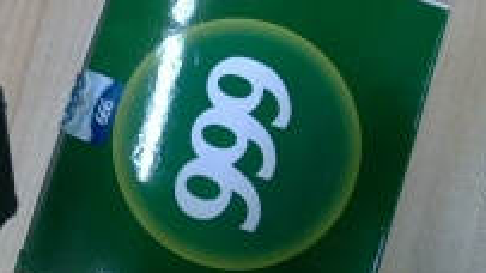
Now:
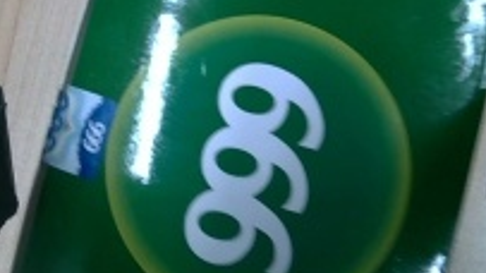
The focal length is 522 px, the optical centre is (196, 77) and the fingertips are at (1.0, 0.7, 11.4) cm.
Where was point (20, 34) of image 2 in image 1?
[41, 35]
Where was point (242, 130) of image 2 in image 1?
[225, 111]
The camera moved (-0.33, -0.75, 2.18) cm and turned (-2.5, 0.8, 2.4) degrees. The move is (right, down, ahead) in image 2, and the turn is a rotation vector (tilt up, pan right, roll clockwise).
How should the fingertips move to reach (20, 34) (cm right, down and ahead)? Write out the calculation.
In image 1: (41, 35)
Lens distortion: small
With the camera's turn undone = (41, 35) rotated by (2.5, -0.8, -2.4) degrees = (30, 19)
Parallax in y = 19 - 34 = -15 px
Pixels from centre = 19 - 77 = -58 px
Depth = (focal length · move down - pixels from centre · move ahead) / parallax = (522 · (-0.75) - (-58) · 2.18) / (-15) = (-391.5 - (-126.44)) / (-15) = -265.06 / (-15) = 17.7 cm
Right of the camera = (x - centre x) · depth / focal length = (20 - 196) · 17.7 / 522 = -6.0 cm
Down from the camera = (y - centre y) · depth / focal length = (34 - 77) · 17.7 / 522 = -1.5 cm
From the fingertips = (right, down, depth) - fingertips = (-6.0, -1.5, 17.7) - (1.0, 0.7, 11.4) = (-7.0, -2.2, 6.3) cm
Between the fingers? no
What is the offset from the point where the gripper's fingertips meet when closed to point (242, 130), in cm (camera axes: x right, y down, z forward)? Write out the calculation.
In image 1: (225, 111)
Lens distortion: small
With the camera's turn undone = (225, 111) rotated by (2.5, -0.8, -2.4) degrees = (219, 87)
Parallax in y = 87 - 130 = -43 px
Pixels from centre = 87 - 77 = 10 px
Depth = (focal length · move down - pixels from centre · move ahead) / parallax = (522 · (-0.75) - 10 · 2.18) / (-43) = (-391.5 - 21.8) / (-43) = -413.3 / (-43) = 9.6 cm
Right of the camera = (x - centre x) · depth / focal length = (242 - 196) · 9.6 / 522 = 0.8 cm
Down from the camera = (y - centre y) · depth / focal length = (130 - 77) · 9.6 / 522 = 1.0 cm
From the fingertips = (right, down, depth) - fingertips = (0.8, 1.0, 9.6) - (1.0, 0.7, 11.4) = (-0.2, 0.3, -1.8) cm
Between the fingers? yes
